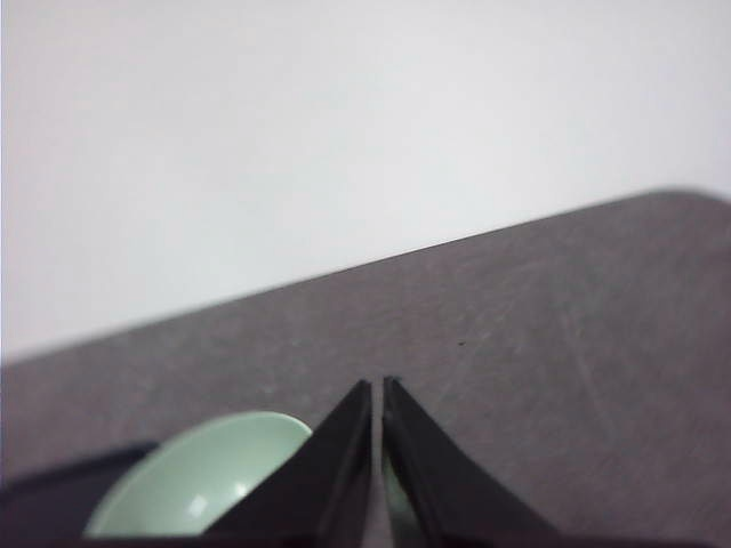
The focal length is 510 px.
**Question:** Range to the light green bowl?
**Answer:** 36.7cm.

